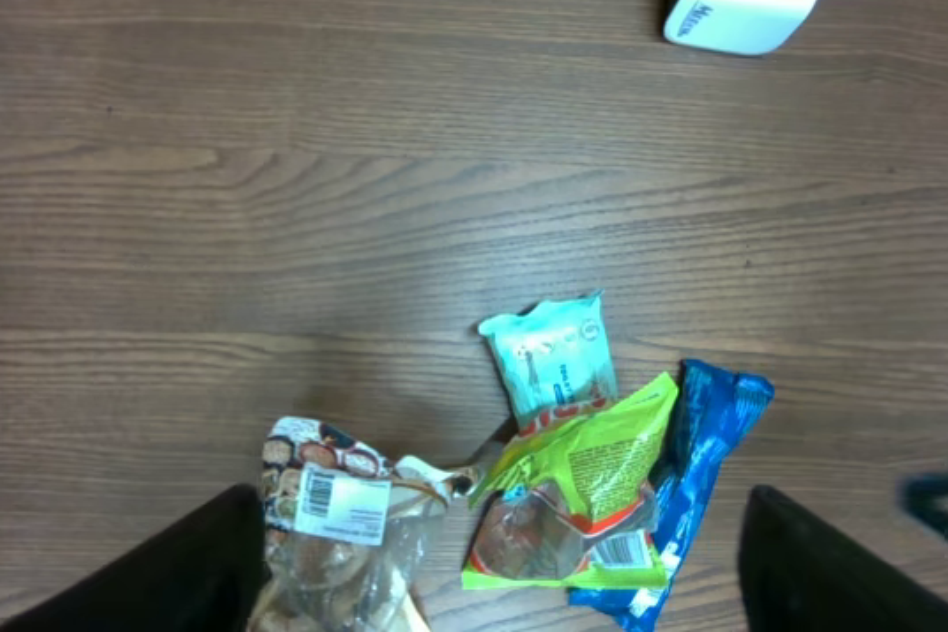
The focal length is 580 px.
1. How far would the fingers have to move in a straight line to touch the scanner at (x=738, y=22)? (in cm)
40.9
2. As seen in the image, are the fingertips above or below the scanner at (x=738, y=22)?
below
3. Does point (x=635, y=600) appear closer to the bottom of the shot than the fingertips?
yes
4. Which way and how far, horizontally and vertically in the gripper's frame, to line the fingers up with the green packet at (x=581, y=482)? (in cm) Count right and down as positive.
(4.8, 15.0)
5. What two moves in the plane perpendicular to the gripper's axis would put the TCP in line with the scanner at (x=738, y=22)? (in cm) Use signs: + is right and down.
(16.5, -8.0)
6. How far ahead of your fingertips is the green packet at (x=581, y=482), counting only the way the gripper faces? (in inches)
6.8
